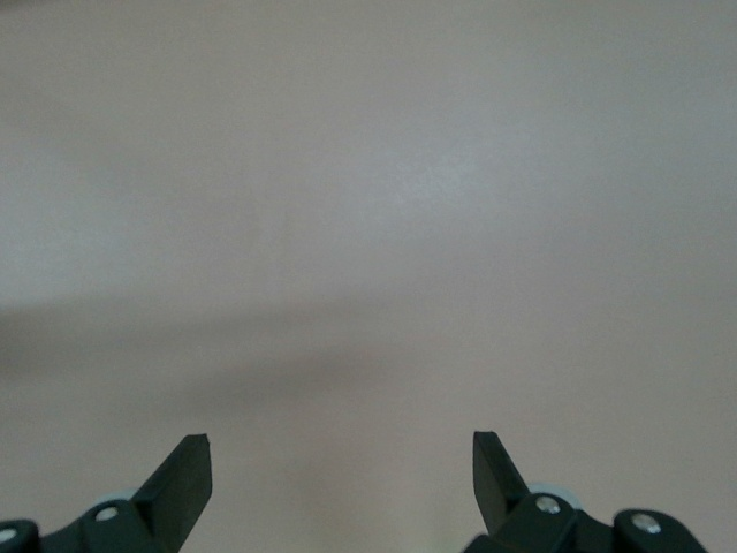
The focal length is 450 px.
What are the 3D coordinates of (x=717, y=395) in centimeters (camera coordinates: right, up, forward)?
(49.8, -16.9, 63.4)

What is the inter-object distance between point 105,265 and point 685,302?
0.823 meters

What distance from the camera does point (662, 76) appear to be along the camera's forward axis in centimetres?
58.7

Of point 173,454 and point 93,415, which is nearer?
point 173,454

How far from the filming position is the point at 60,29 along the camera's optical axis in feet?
1.962

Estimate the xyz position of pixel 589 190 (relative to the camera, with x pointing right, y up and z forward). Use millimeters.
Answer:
(297, 120, 606)

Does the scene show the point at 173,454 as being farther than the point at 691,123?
No

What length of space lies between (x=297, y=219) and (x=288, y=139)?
0.109 metres

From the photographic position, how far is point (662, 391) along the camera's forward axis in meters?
0.634

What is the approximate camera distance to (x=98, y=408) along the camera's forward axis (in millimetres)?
654

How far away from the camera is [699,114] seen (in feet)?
1.940

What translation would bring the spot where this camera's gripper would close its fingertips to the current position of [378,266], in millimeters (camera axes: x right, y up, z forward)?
(20, 76, 462)

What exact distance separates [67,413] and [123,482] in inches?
5.24

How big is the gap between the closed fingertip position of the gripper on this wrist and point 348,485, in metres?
0.554

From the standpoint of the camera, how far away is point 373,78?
59.6cm

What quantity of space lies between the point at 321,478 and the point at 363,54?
603 millimetres

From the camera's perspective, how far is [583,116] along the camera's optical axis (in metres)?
0.595

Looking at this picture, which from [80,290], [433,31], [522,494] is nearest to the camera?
[522,494]

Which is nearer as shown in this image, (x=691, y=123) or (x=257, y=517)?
(x=691, y=123)

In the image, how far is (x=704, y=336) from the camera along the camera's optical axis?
2.050ft

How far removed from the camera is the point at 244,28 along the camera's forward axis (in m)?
0.592

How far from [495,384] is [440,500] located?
0.637ft

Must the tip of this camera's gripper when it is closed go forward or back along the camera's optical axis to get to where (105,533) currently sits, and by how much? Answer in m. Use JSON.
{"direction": "back", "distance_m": 0.067}

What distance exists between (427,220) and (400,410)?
0.276 meters

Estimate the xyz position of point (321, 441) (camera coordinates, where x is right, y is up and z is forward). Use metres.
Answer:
(-0.073, -0.240, 0.654)

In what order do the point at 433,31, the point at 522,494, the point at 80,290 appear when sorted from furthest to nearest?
1. the point at 80,290
2. the point at 433,31
3. the point at 522,494

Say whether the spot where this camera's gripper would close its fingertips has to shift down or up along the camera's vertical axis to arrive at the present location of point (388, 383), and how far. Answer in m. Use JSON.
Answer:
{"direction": "down", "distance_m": 0.091}
